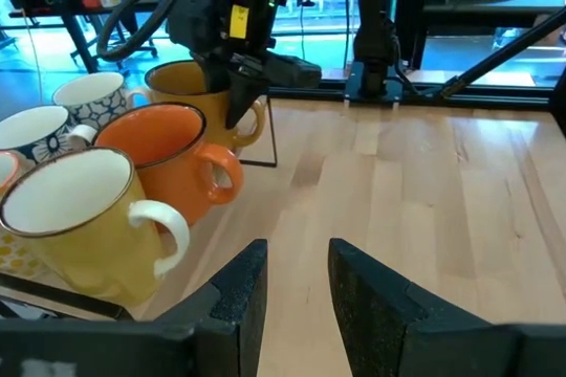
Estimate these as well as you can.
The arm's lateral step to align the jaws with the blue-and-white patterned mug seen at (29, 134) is 24.1 centimeters to the left.
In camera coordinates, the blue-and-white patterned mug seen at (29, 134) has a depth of 32.8 centimeters.
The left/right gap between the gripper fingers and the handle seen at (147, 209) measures 9.5 centimeters to the left.
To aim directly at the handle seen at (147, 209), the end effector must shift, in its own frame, down.
